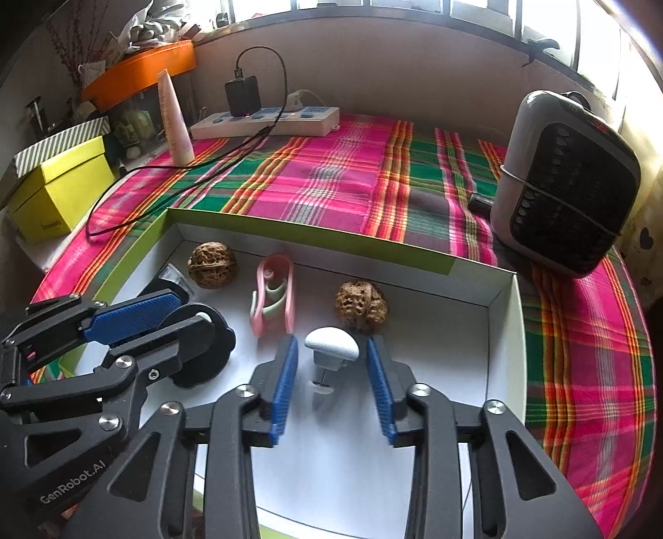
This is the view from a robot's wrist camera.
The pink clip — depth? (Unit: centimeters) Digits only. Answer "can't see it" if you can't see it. 13.5
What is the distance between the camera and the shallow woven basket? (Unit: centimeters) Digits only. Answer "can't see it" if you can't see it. can't see it
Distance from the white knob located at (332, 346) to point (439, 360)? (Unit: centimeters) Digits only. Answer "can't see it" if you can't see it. 6.0
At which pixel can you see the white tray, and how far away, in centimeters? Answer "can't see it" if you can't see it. (504, 332), 10.8 centimeters
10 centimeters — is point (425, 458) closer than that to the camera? Yes
